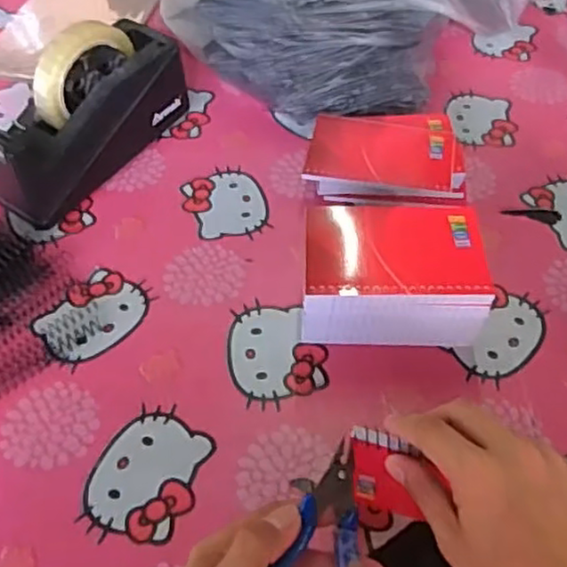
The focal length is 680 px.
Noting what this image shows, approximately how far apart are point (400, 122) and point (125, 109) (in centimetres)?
26.3

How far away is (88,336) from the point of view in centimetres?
55.7

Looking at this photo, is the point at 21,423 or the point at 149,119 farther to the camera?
the point at 149,119

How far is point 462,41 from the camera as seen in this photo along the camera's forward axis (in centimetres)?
76.6

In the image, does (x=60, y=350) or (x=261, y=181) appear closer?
(x=60, y=350)

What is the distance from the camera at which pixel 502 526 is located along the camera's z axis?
1.118ft

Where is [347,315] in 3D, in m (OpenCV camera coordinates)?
(0.046, 0.021, 0.489)

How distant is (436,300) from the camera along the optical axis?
0.480 metres

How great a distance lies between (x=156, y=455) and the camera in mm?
504

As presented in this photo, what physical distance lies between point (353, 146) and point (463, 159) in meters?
0.119

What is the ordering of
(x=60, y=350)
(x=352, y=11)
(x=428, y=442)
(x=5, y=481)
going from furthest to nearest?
(x=352, y=11) > (x=60, y=350) > (x=5, y=481) > (x=428, y=442)

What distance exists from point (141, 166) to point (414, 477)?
407 millimetres

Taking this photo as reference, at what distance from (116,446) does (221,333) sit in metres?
0.112

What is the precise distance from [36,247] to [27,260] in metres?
0.014

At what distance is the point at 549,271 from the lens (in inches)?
22.76

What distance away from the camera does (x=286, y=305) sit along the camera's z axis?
0.567 m

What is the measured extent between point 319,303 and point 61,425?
20.6 cm

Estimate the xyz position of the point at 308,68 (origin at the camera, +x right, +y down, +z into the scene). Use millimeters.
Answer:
(25, -212, 640)

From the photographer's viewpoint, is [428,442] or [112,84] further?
[112,84]

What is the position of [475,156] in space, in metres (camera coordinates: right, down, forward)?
(0.192, -0.127, 0.655)

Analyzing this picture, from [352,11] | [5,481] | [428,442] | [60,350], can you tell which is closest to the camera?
[428,442]

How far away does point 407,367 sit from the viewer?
21.24 inches

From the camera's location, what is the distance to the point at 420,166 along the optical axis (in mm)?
596
